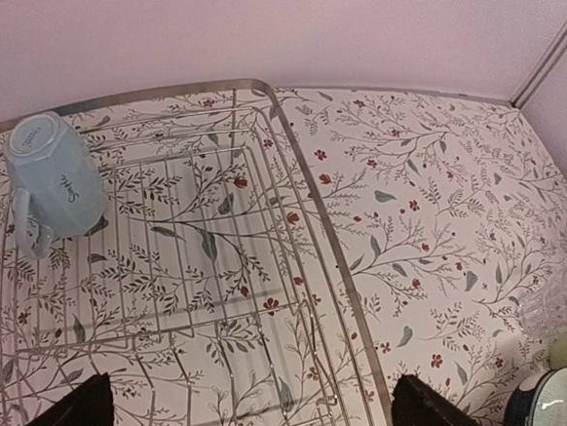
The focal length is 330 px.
> hey, is the gripper to the right of the light blue mug right now?
Yes
> Someone wants to drag the light blue mug to the dish rack at column 204, row 294. Do they drag it right or left in the picture?
Right
> Which way in the image, up or down, should the robot move the light blue mug to put it at the dish rack at column 204, row 294?
Down
